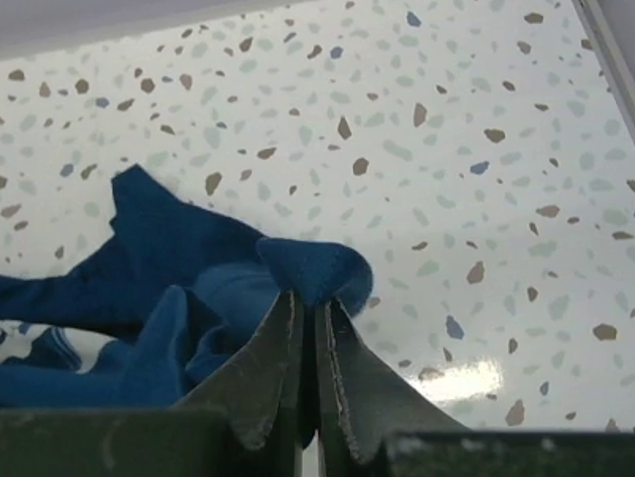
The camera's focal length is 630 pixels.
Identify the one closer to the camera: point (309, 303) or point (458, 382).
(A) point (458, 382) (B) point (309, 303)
(B) point (309, 303)

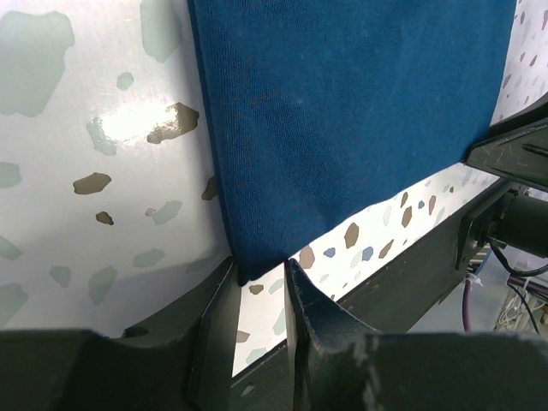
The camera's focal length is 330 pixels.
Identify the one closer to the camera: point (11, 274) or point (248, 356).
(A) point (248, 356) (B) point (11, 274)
(B) point (11, 274)

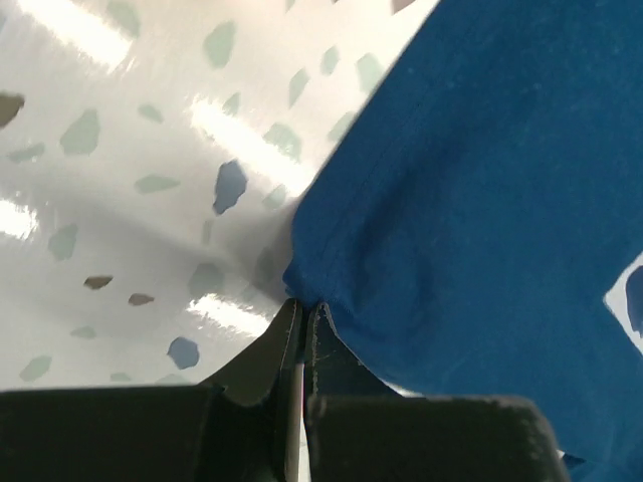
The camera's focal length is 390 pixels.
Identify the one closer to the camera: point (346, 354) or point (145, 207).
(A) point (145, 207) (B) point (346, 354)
(B) point (346, 354)

